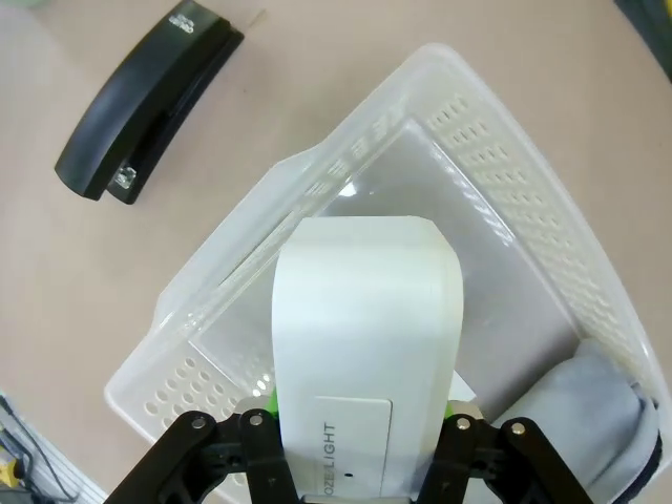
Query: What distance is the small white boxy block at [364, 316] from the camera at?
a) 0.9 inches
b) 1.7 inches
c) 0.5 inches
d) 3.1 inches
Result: d
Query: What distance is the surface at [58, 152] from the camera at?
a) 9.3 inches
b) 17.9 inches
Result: a
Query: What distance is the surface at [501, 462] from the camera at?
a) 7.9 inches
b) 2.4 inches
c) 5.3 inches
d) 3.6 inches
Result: d
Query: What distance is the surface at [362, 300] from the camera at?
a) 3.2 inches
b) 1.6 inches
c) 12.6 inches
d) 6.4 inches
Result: a
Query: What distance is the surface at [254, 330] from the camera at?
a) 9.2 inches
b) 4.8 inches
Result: a
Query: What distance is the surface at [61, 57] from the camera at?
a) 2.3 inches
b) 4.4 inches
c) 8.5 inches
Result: c
